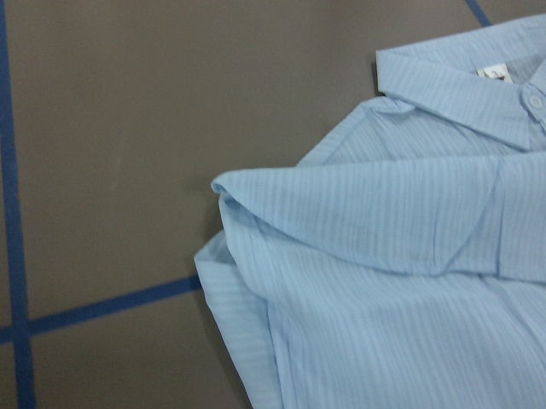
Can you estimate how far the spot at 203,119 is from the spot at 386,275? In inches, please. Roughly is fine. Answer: About 7 in.
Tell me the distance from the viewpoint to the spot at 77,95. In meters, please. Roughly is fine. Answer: Around 0.30 m.
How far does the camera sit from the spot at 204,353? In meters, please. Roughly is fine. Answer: Around 0.24 m.
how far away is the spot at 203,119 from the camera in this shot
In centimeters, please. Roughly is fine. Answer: 30 cm, roughly.
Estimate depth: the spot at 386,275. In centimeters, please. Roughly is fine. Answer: Close to 25 cm.
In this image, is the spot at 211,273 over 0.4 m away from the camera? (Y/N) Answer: N.
